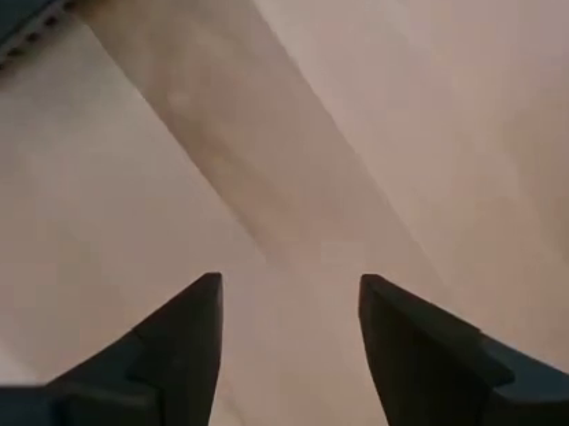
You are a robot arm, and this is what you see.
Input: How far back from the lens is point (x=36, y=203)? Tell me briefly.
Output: Point (x=36, y=203) sits about 13.7cm away.
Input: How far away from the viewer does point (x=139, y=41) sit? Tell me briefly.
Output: Around 13.7cm.
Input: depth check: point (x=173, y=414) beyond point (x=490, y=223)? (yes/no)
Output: No
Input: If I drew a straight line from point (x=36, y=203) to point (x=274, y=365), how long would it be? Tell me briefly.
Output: 10.0cm or so.
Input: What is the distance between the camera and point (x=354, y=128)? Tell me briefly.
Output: Depth: 15.4cm.
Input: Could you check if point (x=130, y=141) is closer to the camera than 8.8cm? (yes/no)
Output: No
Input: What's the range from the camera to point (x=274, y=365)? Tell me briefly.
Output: It's roughly 16.0cm from the lens.
